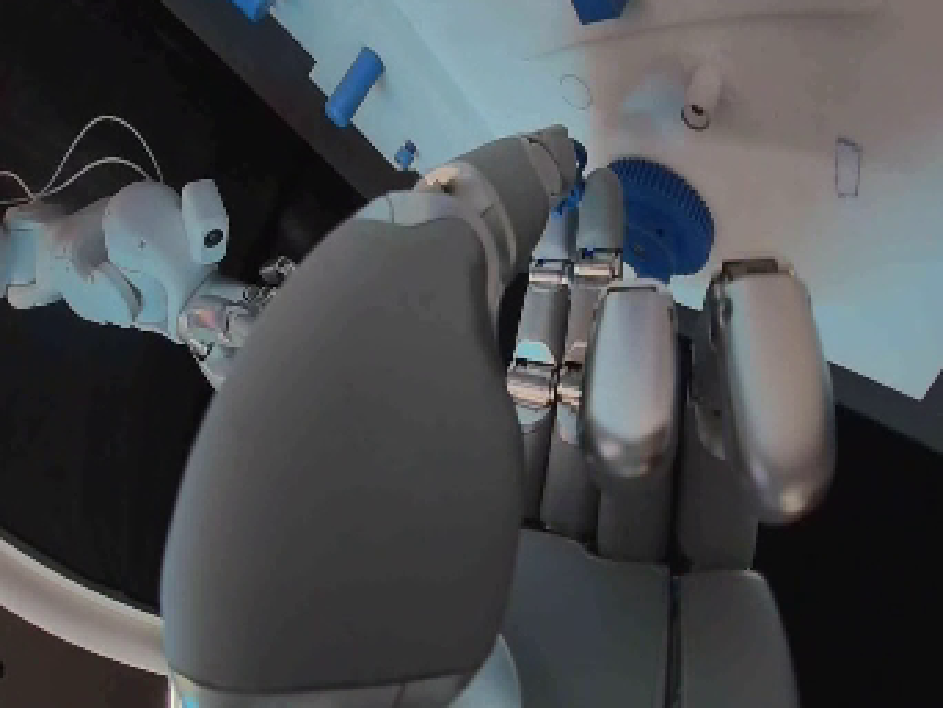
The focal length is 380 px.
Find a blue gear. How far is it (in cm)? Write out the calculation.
Position in the image: (668, 224)
Opposite edges: (657, 164), (674, 272)
Span in pixels = sqrt((674 - 657)^2 + (272 - 164)^2) = 109 px
Actual span ≈ 4.3 cm
Depth = focal length * actual span / span in pixels = 380 * 4.3 / 109 = 15.0 cm
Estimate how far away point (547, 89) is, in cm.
14.5
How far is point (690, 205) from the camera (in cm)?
13.0
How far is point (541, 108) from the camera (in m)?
0.158
